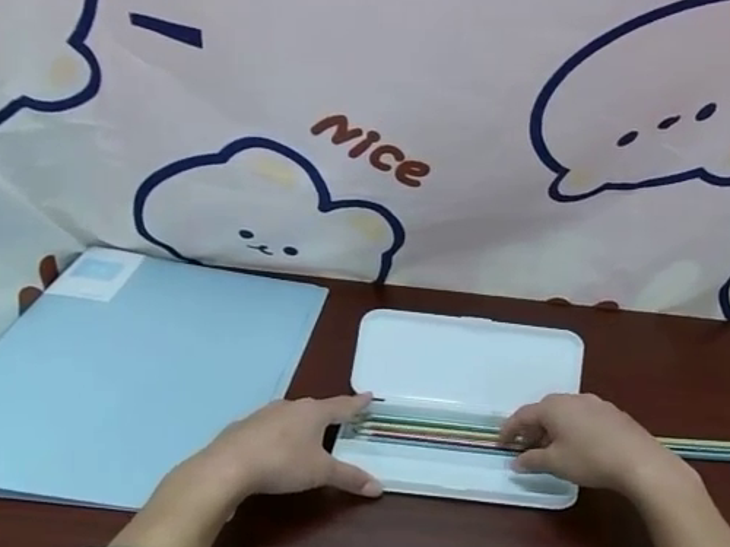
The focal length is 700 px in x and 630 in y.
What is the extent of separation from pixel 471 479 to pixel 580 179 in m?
0.330

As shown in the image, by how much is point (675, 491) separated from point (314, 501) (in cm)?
27.1

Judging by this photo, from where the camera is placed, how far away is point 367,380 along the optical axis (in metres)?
0.618

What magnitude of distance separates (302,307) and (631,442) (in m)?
0.379

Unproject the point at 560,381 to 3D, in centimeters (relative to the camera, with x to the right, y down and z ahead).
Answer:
(17.2, 10.6, 59.4)

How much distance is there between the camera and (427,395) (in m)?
0.606

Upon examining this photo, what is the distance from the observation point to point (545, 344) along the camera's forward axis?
23.82 inches

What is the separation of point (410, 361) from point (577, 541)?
8.65 inches

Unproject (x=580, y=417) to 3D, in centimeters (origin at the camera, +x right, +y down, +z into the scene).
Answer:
(15.9, 11.8, 49.2)

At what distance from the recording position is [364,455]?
56.0cm

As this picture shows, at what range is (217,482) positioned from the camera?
0.451 m

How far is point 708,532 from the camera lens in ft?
1.305

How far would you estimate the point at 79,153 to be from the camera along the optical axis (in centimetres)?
69.3

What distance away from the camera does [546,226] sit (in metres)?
0.694

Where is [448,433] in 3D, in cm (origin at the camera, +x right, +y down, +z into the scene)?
(7.1, 15.3, 58.8)

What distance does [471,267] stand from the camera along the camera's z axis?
28.55 inches

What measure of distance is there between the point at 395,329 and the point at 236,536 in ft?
0.740

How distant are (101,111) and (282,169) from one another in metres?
0.164
